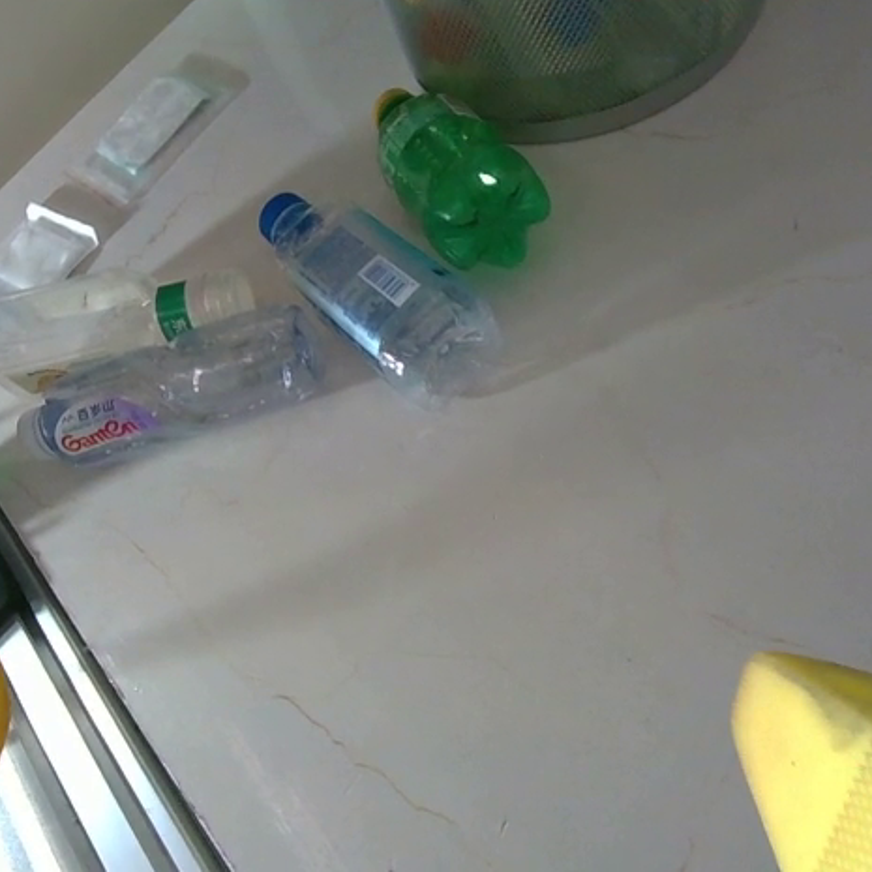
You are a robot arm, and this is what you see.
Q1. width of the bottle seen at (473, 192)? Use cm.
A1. 5.7 cm

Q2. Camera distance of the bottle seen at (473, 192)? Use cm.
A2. 35.1 cm

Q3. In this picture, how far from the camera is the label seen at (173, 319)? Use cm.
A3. 42.0 cm

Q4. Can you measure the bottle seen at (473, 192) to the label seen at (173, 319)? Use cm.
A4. 18.2 cm

